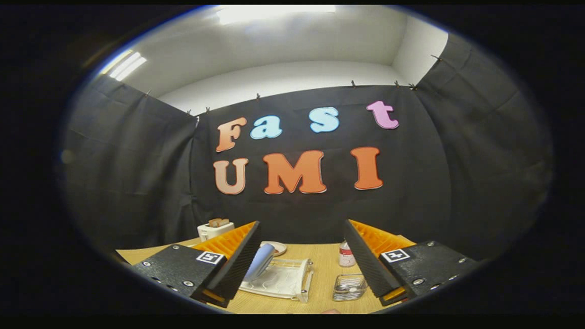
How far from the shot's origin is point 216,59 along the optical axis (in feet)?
5.201

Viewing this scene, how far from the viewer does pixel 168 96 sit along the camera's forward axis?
1.895 meters

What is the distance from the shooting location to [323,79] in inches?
63.35

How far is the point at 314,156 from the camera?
97.3 centimetres

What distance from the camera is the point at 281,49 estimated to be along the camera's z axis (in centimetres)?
156.6

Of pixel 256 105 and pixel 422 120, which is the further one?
pixel 256 105

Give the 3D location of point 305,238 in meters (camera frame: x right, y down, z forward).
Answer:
(0.073, 0.498, 0.876)

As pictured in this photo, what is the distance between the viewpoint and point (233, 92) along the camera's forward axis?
168.7 cm

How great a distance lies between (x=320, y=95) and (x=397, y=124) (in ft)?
1.878

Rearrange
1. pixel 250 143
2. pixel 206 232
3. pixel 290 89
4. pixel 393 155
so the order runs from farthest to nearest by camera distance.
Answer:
pixel 290 89 > pixel 250 143 > pixel 393 155 > pixel 206 232

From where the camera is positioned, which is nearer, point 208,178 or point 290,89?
point 208,178

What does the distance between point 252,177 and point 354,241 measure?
0.995 meters

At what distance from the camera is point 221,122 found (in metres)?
1.260

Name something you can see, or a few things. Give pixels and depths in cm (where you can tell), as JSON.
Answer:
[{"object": "small glass basket", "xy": [349, 286]}, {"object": "clear dish rack", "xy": [281, 278]}, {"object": "toaster", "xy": [214, 229], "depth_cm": 65.6}, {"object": "pale plate", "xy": [259, 262]}, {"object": "wooden table", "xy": [324, 261], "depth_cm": 58.9}]

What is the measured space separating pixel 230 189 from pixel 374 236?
1.105 meters

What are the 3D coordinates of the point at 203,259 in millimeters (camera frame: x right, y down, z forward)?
(-49, 58, 65)

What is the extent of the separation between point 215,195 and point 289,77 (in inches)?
63.31

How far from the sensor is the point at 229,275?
0.210 feet
